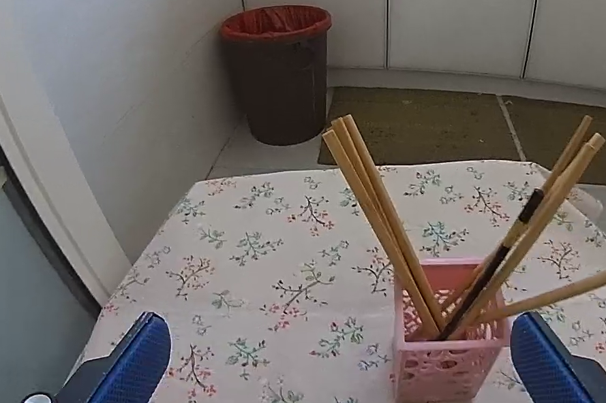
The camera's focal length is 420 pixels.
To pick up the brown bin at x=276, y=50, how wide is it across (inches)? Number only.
9.2

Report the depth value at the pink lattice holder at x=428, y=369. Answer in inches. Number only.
10.7

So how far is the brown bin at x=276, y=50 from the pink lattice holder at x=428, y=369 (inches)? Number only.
29.7

